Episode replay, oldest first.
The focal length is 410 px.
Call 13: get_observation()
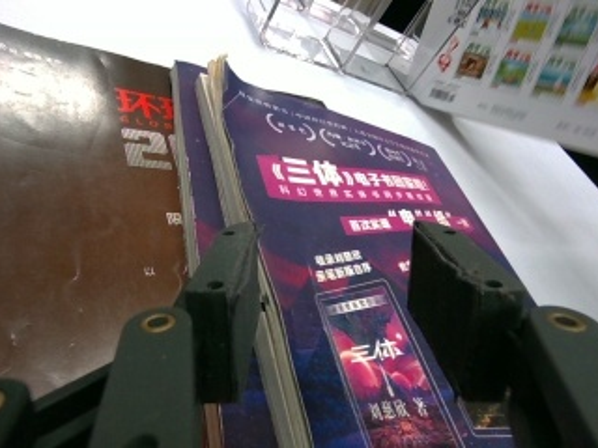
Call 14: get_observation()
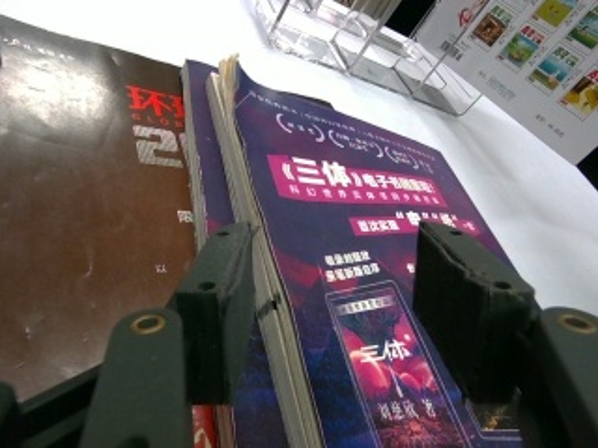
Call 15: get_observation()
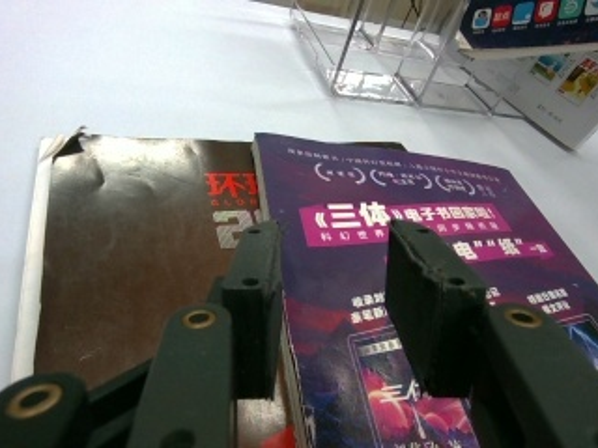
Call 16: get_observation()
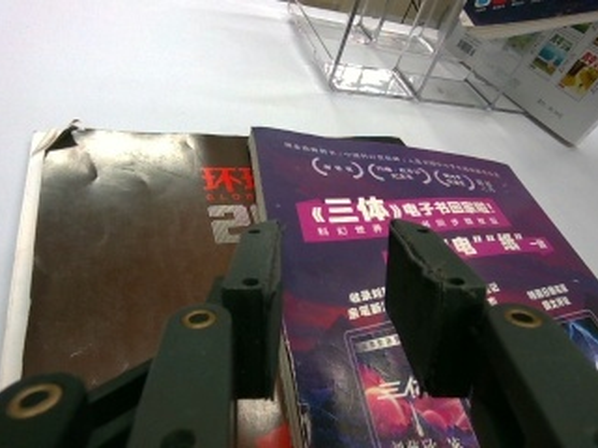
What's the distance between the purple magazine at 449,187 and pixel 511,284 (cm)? 6.8
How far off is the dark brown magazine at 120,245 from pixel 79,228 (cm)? 1.8
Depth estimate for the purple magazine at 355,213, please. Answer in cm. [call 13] 19.1
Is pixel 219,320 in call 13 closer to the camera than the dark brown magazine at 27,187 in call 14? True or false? True
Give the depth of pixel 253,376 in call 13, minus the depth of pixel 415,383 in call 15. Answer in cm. -2.7
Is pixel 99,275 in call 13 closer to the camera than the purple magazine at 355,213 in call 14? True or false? True
